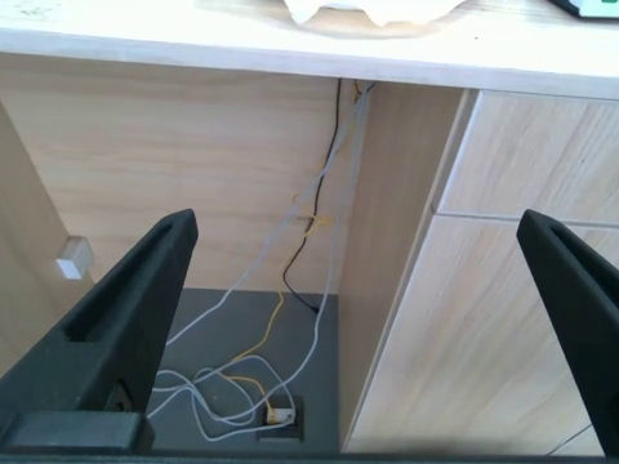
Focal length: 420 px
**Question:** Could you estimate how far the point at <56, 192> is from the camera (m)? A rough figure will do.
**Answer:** 1.14 m, roughly.

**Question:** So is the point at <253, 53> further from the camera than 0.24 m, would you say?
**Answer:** yes

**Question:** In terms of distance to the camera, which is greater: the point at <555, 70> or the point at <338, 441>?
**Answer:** The point at <338, 441>, I'd say.

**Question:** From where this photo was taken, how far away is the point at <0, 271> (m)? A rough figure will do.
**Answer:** It's roughly 0.98 m from the lens.

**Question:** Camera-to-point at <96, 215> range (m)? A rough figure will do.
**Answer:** Estimated at 1.19 m.

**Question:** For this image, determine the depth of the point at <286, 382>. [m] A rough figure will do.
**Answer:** 1.13 m or so.

